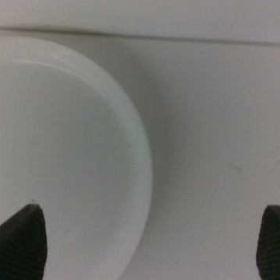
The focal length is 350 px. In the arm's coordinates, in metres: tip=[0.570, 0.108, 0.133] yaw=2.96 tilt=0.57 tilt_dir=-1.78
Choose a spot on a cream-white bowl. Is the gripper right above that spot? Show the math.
Cream-white bowl: pixel (14, 152)
Spot straight below the gripper: (137, 227)
Gap right in the image ≈ -0.088 m
Gap up in the image ≈ 0.052 m
Image right, in the arm's axes = (cos(yaw), sin(yaw)) = (cos(2.96), sin(2.96)) = (-0.984, 0.181)
Image up, in the arm's axes = (-sin(yaw), cos(yaw)) = (-0.181, -0.984)
Move = gap right × image right + gap up × image up = -0.088 × (-0.984, 0.181) + 0.052 × (-0.181, -0.984) = (0.077, -0.067) m
New position = tip + move = (0.570, 0.108) + (0.077, -0.067) = (0.647, 0.041) m
Distance to move = √(0.077² + (-0.067)²) = 0.102 m
Lined up (within 0.02 m)? 0.102 ≥ 0.02, so no
